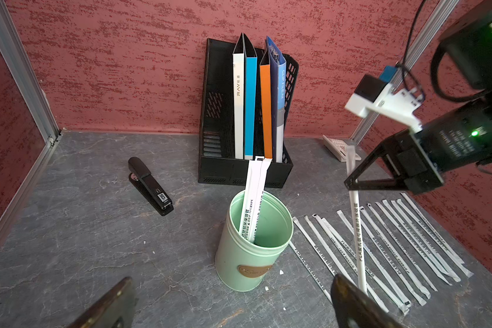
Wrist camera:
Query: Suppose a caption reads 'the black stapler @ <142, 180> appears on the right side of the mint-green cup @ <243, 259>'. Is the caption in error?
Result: yes
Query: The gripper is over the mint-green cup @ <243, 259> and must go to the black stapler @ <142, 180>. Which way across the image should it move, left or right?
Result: left
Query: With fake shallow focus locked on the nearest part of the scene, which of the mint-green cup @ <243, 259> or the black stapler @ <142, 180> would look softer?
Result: the black stapler
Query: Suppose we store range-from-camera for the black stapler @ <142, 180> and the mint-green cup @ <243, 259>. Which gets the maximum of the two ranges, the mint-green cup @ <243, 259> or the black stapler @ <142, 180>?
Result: the black stapler
